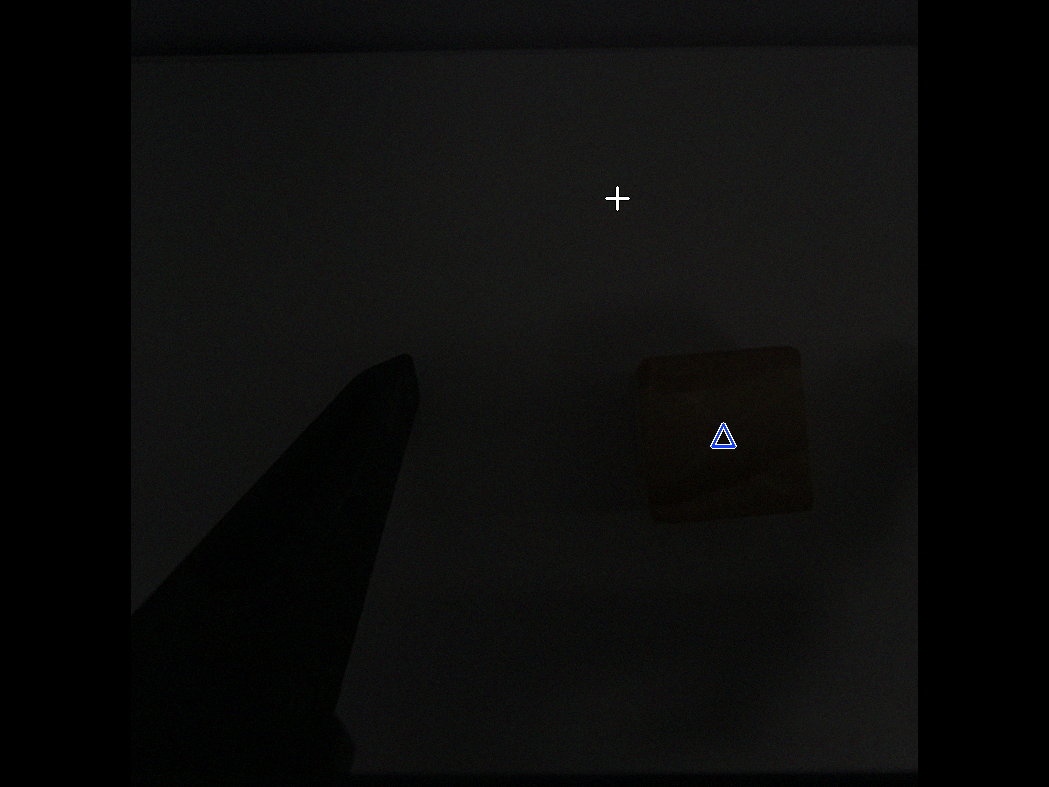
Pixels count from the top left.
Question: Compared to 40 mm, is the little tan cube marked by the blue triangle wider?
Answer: no

